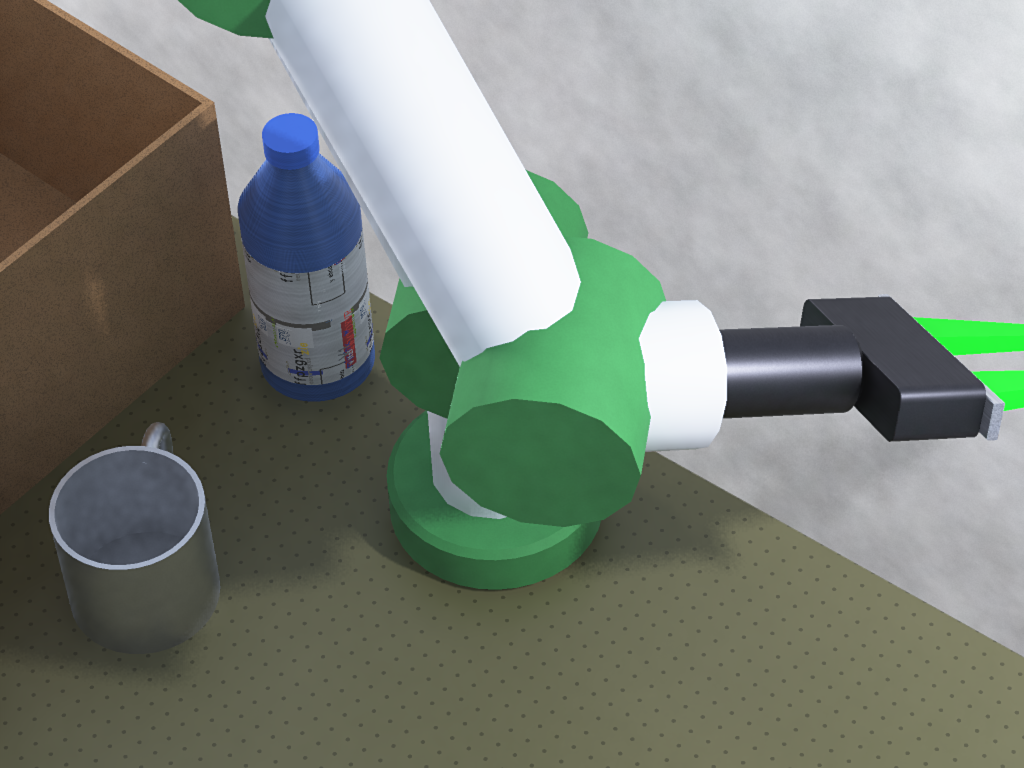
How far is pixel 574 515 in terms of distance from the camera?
51.64 inches

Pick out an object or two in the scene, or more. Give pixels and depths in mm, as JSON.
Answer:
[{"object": "bottle", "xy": [306, 267], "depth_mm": 1569}]

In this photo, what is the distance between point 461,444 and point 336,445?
35.9cm

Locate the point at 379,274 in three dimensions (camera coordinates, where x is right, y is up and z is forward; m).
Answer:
(-0.097, 0.080, 2.096)

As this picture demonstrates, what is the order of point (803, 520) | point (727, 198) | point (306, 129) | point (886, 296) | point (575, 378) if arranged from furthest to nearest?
point (803, 520)
point (727, 198)
point (306, 129)
point (886, 296)
point (575, 378)

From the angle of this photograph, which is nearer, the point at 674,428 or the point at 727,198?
the point at 674,428

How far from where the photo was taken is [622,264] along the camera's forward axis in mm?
1312

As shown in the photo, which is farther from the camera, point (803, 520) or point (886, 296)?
point (803, 520)

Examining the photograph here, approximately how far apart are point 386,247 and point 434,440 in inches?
6.19

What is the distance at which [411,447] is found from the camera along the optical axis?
158.9cm

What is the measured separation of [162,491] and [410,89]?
1.264ft

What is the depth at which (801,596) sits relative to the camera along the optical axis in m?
1.559

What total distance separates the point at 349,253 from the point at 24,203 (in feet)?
0.918

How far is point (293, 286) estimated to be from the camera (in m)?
1.581

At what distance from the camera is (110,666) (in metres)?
1.543

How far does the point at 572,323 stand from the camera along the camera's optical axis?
1281 millimetres

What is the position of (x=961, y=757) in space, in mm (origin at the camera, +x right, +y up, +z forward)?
(234, -194, 1491)

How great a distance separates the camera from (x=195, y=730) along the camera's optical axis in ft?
4.970
